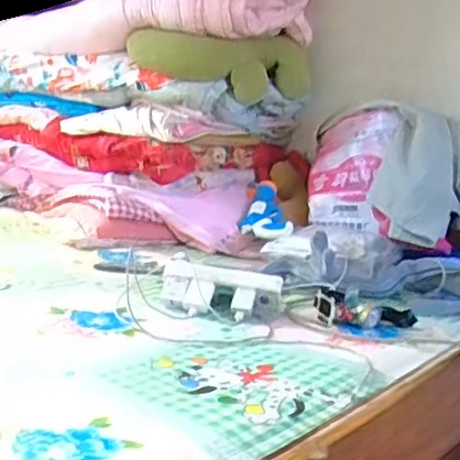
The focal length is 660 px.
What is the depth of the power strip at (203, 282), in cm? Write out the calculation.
Edge pixels: (163, 272), (279, 299)
Physical size ≈ 22.3 cm
Apparent size = √((279 - 163)² + (299 - 272)²) = 119 px
Depth = focal length × physical size / apparent size = 660 × 22.3 / 119 = 123.7 cm
